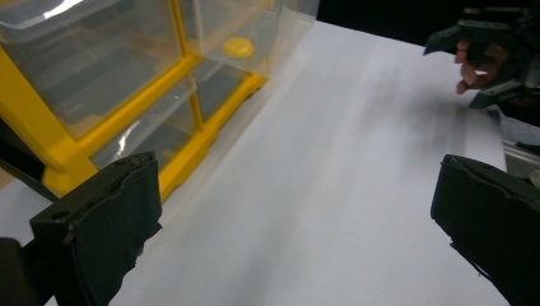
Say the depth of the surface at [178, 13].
21.8 cm
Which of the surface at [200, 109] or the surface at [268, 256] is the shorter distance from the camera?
the surface at [268, 256]
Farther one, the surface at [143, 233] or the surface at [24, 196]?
the surface at [24, 196]
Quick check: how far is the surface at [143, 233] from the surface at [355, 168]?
28.1 cm
